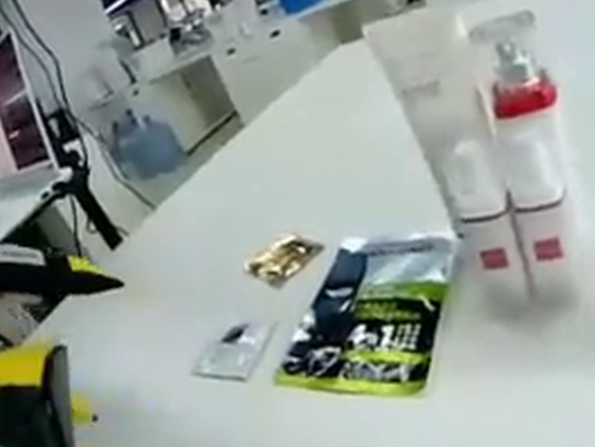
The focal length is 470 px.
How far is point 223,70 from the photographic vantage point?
3070 millimetres

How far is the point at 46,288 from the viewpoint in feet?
1.032

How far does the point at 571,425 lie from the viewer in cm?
19.2

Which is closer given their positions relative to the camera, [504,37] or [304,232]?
[504,37]

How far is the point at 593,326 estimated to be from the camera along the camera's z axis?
0.230 meters

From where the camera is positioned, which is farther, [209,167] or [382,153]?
[209,167]

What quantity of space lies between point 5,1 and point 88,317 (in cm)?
437.5

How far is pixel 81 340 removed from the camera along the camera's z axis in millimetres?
502

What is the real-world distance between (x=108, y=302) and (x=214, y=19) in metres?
2.978

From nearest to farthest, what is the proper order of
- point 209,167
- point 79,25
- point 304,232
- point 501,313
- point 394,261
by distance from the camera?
point 501,313 < point 394,261 < point 304,232 < point 209,167 < point 79,25

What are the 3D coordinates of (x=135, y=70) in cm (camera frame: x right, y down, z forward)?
(-140.2, -124.9, 370.4)

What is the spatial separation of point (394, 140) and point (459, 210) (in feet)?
1.127

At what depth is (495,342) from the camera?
26.3cm

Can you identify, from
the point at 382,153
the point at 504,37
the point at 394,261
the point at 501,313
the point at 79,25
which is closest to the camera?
the point at 504,37

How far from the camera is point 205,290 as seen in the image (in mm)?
478

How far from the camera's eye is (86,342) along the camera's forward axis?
49.4cm

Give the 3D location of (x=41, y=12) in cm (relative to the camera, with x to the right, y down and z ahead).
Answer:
(-250.0, -186.8, 368.5)

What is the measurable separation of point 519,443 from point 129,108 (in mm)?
4019

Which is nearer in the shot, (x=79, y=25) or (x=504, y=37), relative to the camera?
(x=504, y=37)

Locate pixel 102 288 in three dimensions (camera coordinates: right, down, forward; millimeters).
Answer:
(-156, 57, 355)

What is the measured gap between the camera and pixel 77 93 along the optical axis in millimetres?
3880

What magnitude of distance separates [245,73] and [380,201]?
2740mm

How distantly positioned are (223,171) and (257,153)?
6.3cm
